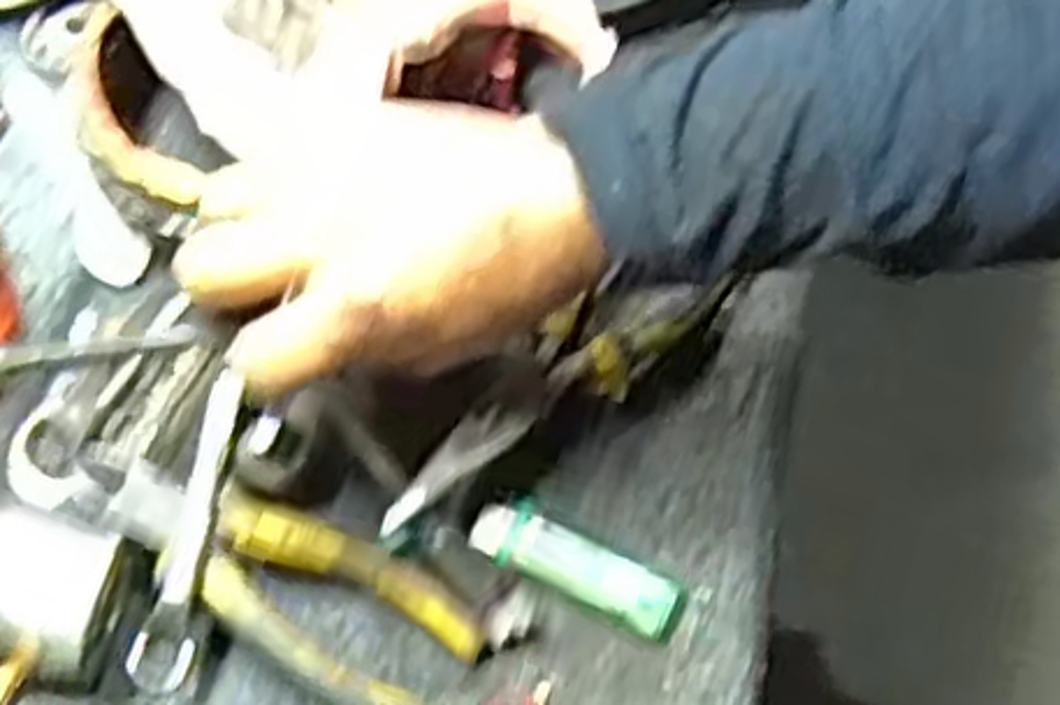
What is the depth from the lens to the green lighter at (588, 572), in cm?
55.0
